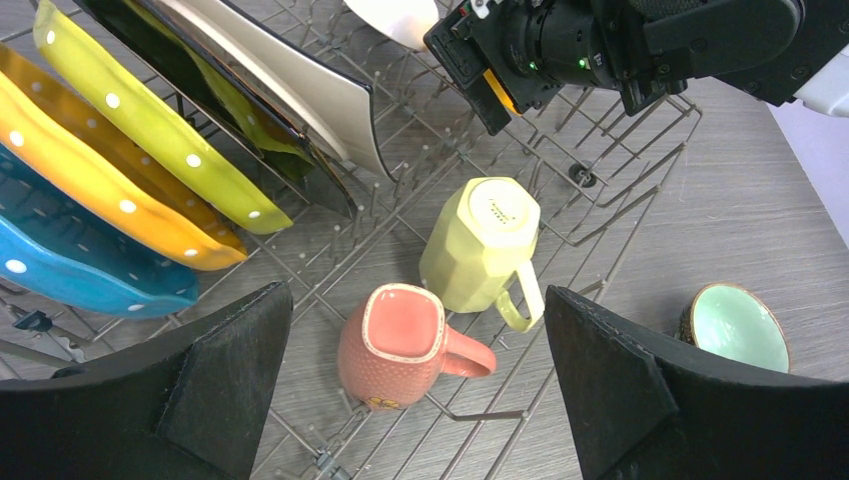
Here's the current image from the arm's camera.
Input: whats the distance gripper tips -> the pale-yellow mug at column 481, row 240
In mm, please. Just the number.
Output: 153
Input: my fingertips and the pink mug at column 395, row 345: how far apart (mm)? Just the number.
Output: 116
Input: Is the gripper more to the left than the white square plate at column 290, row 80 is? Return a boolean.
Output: False
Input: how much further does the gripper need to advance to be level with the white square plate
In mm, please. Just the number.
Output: 142
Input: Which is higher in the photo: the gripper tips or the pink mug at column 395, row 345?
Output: The gripper tips
